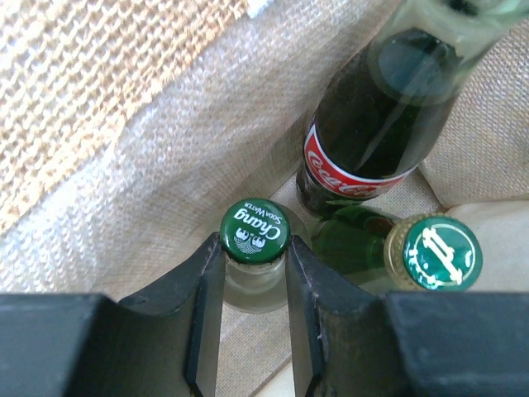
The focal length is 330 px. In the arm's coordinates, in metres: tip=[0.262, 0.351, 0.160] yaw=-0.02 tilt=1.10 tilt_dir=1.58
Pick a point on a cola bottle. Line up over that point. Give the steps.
Cola bottle: at (383, 112)
Where the gripper would land: (255, 241)
Gap right in the picture ≈ 0.047 m
Gap up in the picture ≈ 0.039 m
Picture right, in the arm's axes = (cos(yaw), sin(yaw)) = (cos(-0.02), sin(-0.02)) = (1.000, -0.020)
Picture up, in the arm's axes = (-sin(yaw), cos(yaw)) = (0.020, 1.000)
Move = gap right × picture right + gap up × picture up = 0.047 × (1.000, -0.020) + 0.039 × (0.020, 1.000) = (0.048, 0.038) m
New position = tip + move = (0.262, 0.351) + (0.048, 0.038) = (0.310, 0.389) m
Distance to move = √(0.048² + 0.038²) = 0.061 m
Lined up to begin with (within 0.02 m)? 0.061 ≥ 0.02, so no
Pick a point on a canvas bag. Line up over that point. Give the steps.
Canvas bag: at (195, 131)
Where the gripper would land: (255, 241)
Gap right in the picture ≈ -0.013 m
Gap up in the picture ≈ 0.026 m
Picture right, in the arm's axes = (cos(yaw), sin(yaw)) = (cos(-0.02), sin(-0.02)) = (1.000, -0.020)
Picture up, in the arm's axes = (-sin(yaw), cos(yaw)) = (0.020, 1.000)
Move = gap right × picture right + gap up × picture up = -0.013 × (1.000, -0.020) + 0.026 × (0.020, 1.000) = (-0.012, 0.026) m
New position = tip + move = (0.262, 0.351) + (-0.012, 0.026) = (0.250, 0.377) m
Distance to move = √((-0.012)² + 0.026²) = 0.029 m
Lined up to begin with (within 0.02 m)? 0.029 ≥ 0.02, so no
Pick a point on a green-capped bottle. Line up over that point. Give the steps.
Green-capped bottle: at (426, 251)
Where the gripper would land: (255, 241)
Gap right in the picture ≈ 0.057 m
Gap up in the picture ≈ -0.009 m
Picture right, in the arm's axes = (cos(yaw), sin(yaw)) = (cos(-0.02), sin(-0.02)) = (1.000, -0.020)
Picture up, in the arm's axes = (-sin(yaw), cos(yaw)) = (0.020, 1.000)
Move = gap right × picture right + gap up × picture up = 0.057 × (1.000, -0.020) + (-0.009) × (0.020, 1.000) = (0.057, -0.010) m
New position = tip + move = (0.262, 0.351) + (0.057, -0.010) = (0.319, 0.341) m
Distance to move = √(0.057² + (-0.010)²) = 0.058 m
Lined up to begin with (within 0.02 m)? 0.058 ≥ 0.02, so no
